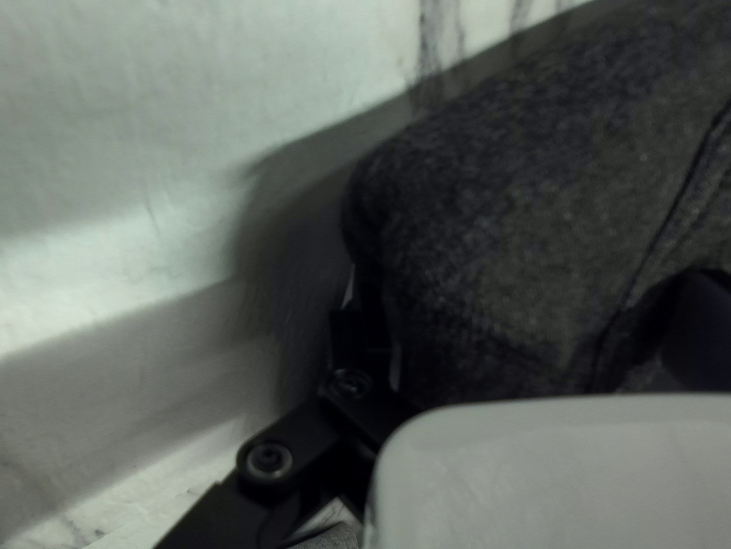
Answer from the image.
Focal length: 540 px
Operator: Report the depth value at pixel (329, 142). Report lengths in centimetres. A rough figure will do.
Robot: roughly 13cm
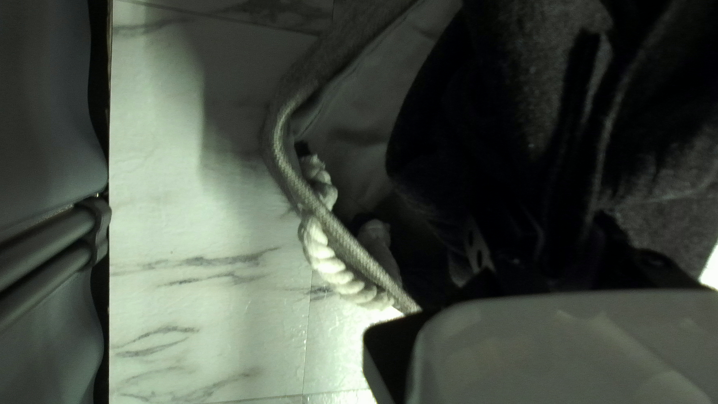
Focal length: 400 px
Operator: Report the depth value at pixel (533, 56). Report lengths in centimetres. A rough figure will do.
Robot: roughly 12cm
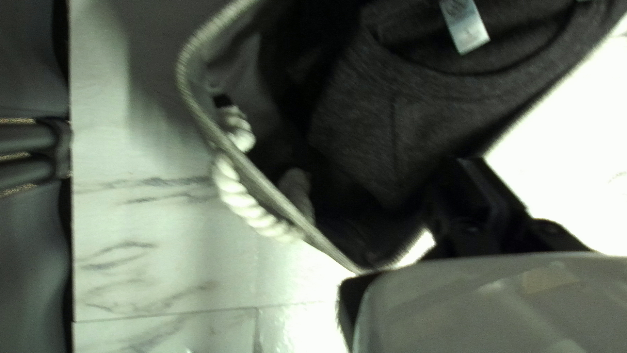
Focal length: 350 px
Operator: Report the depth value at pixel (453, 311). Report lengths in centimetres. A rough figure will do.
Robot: roughly 7cm
